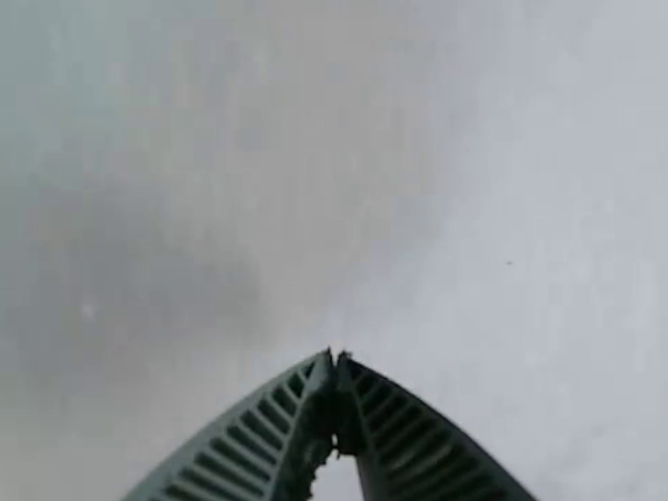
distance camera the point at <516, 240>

12.8 centimetres

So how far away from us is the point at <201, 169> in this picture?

12.6 centimetres

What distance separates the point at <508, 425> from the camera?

13.3 centimetres

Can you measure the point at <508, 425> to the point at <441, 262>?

3.9 centimetres

